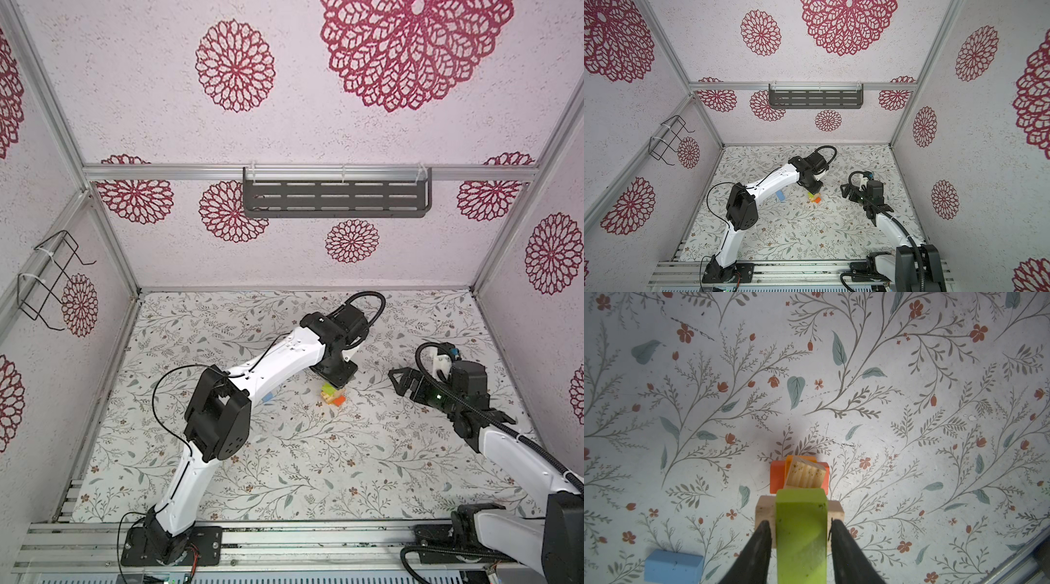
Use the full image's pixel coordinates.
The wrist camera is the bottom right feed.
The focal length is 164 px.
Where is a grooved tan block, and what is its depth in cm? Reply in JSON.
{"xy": [805, 475], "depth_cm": 13.6}
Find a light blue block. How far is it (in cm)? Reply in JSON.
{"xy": [673, 567], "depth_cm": 19.4}
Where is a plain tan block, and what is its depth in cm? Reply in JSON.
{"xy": [764, 510], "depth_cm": 10.6}
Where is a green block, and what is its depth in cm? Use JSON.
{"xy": [800, 532], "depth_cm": 9.2}
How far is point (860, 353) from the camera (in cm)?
17.9
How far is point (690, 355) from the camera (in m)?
0.174
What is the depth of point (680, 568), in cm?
19.4
